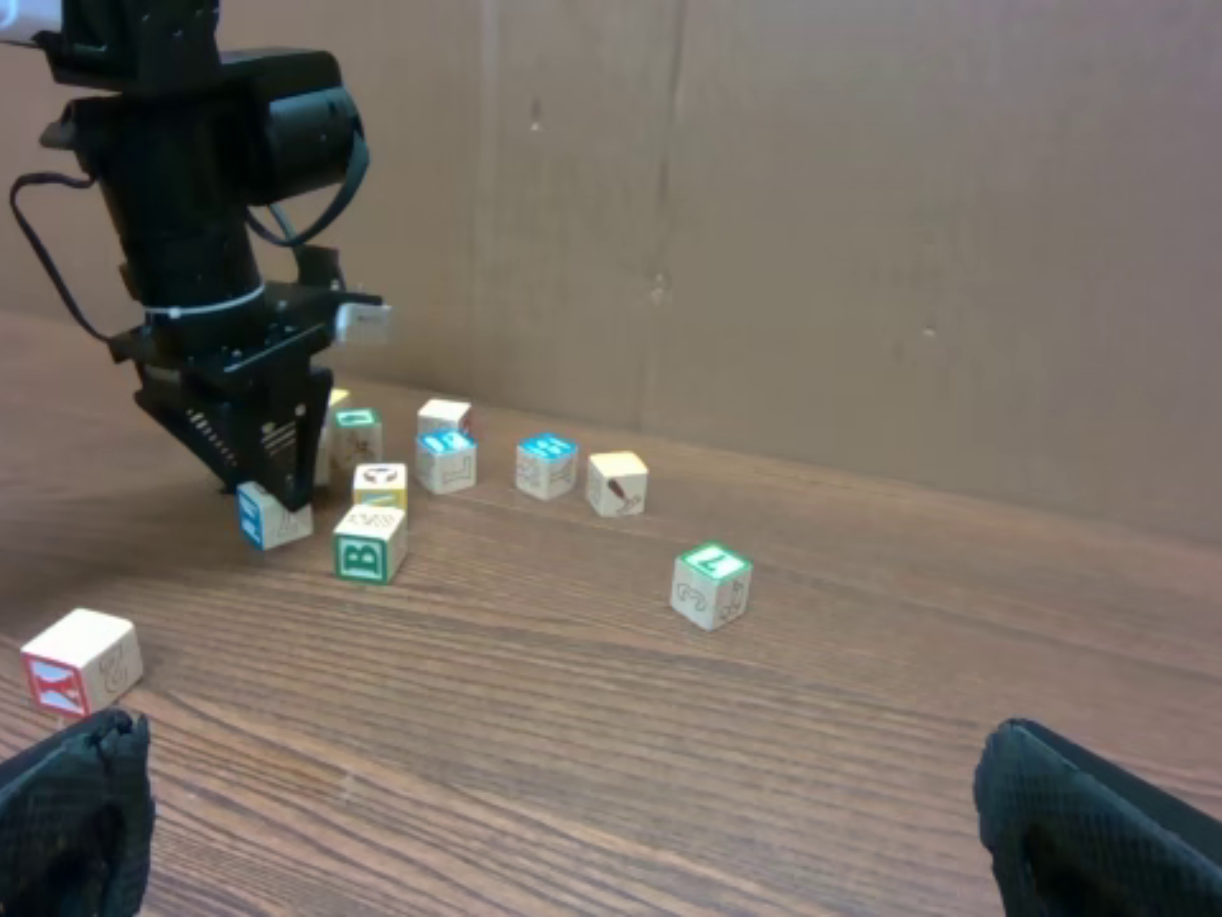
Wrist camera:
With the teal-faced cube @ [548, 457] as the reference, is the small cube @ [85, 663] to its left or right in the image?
left

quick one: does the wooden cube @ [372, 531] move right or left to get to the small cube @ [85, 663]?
left

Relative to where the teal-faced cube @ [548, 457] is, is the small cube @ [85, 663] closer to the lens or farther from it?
closer

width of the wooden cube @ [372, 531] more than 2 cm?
yes

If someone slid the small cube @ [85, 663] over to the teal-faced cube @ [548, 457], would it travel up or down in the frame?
up

